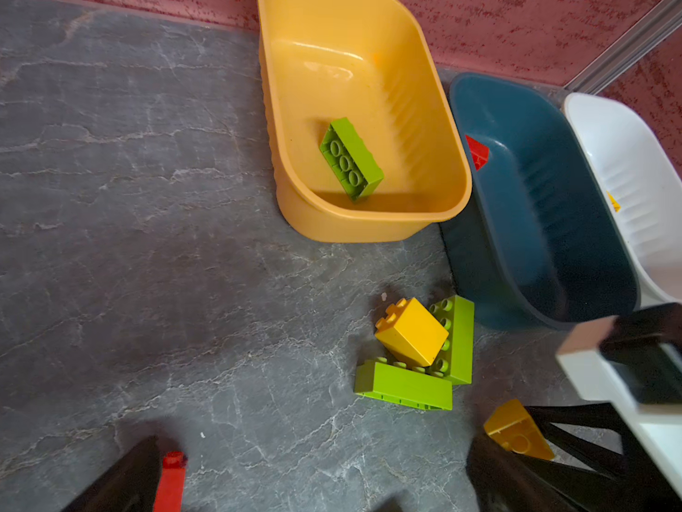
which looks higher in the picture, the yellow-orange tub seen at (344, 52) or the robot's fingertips the yellow-orange tub seen at (344, 52)
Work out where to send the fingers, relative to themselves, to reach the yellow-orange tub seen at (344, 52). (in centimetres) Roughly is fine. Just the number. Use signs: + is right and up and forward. [4, 14, 35]
